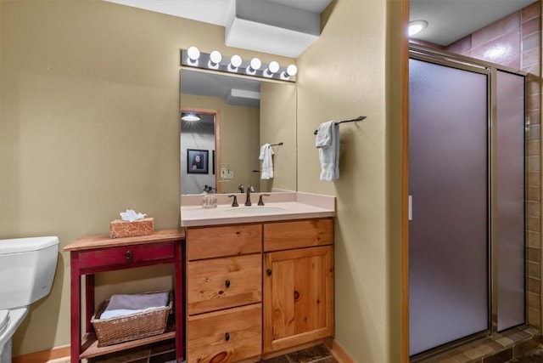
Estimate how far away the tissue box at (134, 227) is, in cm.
152.8
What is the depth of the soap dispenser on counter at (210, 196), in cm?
187.8
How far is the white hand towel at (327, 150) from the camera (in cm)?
150.3
